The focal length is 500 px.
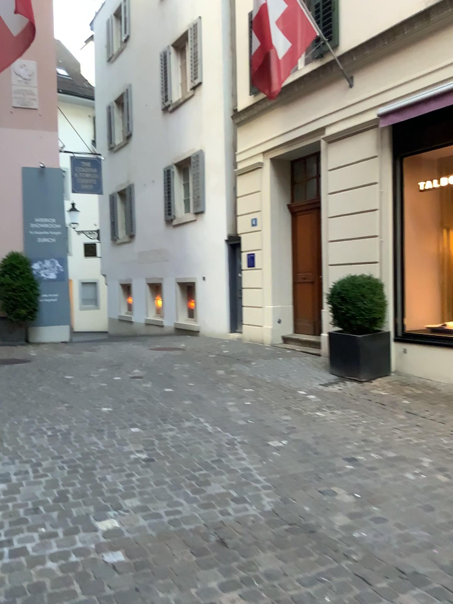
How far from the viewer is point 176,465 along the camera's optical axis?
11.6 feet

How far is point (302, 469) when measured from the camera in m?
3.55

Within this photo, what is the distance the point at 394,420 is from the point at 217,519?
2.76 m

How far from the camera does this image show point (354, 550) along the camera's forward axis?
2.50m

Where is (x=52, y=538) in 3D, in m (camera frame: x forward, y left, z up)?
(2.47, 0.85, -1.19)

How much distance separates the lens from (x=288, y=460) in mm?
3721

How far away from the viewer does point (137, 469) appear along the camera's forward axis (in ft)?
11.1

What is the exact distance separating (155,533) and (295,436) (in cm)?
196

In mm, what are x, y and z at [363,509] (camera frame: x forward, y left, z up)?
(2955, -810, -1258)

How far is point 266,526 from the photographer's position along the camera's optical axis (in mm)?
2703

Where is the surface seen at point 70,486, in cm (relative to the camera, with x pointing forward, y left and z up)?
(307, 94, -116)

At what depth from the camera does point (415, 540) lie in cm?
263

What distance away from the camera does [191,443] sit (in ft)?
13.1

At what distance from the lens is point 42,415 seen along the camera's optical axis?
15.1 ft
